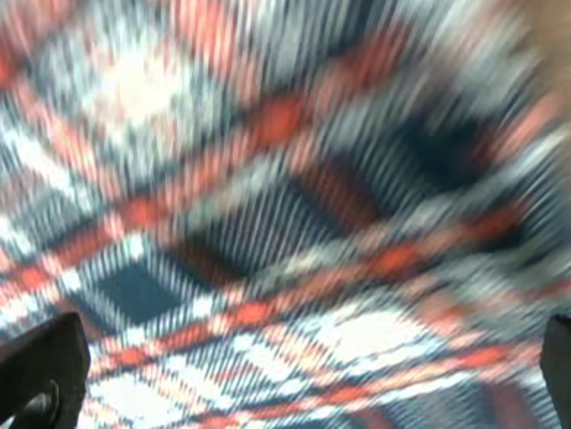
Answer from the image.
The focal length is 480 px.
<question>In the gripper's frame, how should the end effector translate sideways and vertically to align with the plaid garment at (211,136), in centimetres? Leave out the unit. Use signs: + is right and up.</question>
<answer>-2.1, 3.9</answer>
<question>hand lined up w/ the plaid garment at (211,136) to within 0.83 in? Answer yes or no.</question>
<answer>No</answer>
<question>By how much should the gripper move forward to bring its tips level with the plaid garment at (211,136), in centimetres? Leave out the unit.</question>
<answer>1.1</answer>
